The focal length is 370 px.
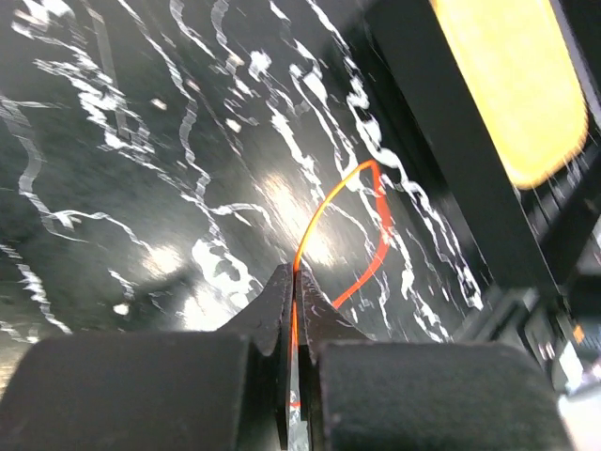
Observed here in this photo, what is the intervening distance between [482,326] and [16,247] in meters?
0.37

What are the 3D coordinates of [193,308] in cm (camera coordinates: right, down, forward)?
(-6.6, 4.9, 22.5)

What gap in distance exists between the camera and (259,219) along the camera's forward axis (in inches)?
9.92

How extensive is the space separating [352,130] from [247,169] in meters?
0.10

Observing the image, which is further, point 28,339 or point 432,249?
point 432,249

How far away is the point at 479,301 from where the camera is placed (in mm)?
356

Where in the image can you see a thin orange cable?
(313, 222)

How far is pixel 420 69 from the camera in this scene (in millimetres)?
273

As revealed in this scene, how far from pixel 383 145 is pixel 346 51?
84 mm

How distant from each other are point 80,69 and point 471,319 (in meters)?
0.37

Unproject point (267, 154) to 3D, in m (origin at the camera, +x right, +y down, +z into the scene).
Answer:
(-0.025, -0.053, 0.260)

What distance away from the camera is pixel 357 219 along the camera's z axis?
0.961ft

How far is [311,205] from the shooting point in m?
0.27

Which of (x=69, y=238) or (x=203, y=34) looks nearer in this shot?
(x=69, y=238)

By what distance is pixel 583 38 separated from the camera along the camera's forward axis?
17.56 inches

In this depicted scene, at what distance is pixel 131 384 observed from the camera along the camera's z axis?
3.2cm

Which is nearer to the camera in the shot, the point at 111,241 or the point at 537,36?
the point at 111,241

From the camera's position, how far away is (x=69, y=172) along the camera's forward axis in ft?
0.65
